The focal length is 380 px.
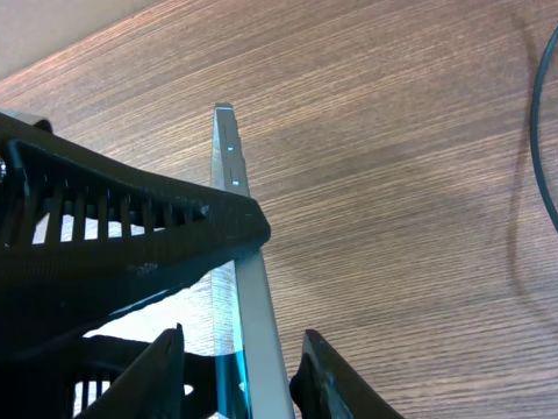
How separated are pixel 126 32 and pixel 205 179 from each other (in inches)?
7.57

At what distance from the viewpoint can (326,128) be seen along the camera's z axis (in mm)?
289

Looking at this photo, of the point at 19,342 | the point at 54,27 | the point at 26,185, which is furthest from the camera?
the point at 54,27

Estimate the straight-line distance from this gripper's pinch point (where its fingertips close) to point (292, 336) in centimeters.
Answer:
17.0

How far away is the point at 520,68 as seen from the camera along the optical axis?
26.9 centimetres

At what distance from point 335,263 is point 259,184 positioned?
0.082 metres

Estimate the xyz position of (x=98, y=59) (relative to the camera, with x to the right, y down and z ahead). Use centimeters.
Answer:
(-18.3, -15.2, 36.4)

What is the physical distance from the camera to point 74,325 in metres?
0.066

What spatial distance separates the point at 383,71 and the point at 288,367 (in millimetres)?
223

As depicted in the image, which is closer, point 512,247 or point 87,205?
point 87,205

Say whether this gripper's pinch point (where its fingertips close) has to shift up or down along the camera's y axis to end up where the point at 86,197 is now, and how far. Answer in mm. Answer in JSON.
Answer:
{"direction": "up", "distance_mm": 38}

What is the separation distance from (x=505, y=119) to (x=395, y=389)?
187 mm

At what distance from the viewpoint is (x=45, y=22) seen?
1.157 ft

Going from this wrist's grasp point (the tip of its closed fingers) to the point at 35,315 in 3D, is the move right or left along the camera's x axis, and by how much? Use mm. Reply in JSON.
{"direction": "left", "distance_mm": 32}

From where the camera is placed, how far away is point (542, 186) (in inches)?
9.72

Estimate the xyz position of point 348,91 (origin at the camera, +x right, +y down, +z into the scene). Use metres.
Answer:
(0.052, -0.090, 0.292)

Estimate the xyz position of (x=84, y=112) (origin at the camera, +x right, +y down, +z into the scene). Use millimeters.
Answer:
(-191, -95, 351)

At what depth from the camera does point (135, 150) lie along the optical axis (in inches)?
12.78

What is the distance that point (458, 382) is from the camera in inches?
9.04

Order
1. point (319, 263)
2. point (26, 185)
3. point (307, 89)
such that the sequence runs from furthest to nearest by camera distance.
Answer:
1. point (307, 89)
2. point (319, 263)
3. point (26, 185)

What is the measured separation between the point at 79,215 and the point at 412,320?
218 millimetres

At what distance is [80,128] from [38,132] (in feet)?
0.994

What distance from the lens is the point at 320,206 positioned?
0.274m

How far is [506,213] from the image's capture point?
0.247 metres

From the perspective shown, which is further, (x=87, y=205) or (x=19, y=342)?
(x=87, y=205)

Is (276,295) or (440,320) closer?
(440,320)

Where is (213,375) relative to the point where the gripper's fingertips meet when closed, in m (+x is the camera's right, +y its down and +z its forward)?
(-0.014, 0.025, 0.038)
